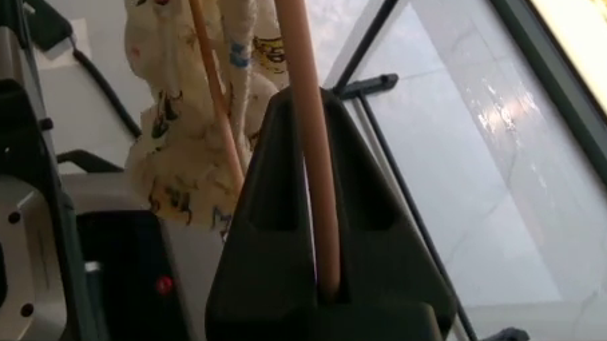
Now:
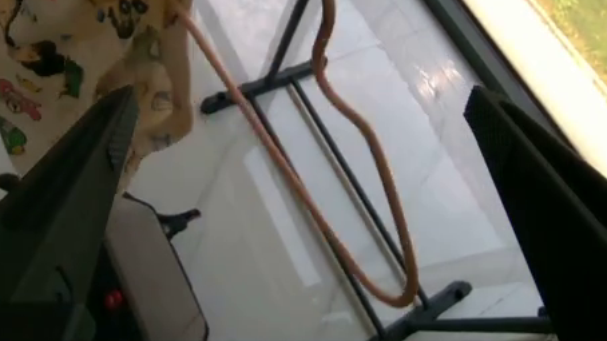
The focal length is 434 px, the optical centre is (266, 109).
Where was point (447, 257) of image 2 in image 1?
[495, 301]
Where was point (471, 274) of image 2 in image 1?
[524, 322]
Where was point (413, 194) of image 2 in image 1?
[470, 227]
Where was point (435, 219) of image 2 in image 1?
[490, 257]
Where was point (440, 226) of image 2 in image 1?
[495, 265]
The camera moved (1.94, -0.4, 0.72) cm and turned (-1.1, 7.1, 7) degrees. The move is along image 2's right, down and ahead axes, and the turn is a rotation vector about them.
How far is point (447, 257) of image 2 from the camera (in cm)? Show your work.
Match in image 1: (495, 301)
Lens distortion: small
With the camera's turn undone = (495, 301) rotated by (1.1, -7.1, -7) degrees = (448, 256)
Shift in x = 448 - 447 = 1 px, too small to triangulate
Depth ≈ 107.3 cm
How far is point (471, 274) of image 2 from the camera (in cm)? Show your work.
Match in image 1: (524, 322)
Lens distortion: small
With the camera's turn undone = (524, 322) rotated by (1.1, -7.1, -7) degrees = (475, 271)
Shift in x = 475 - 471 = 4 px, too small to triangulate
Depth ≈ 106.4 cm
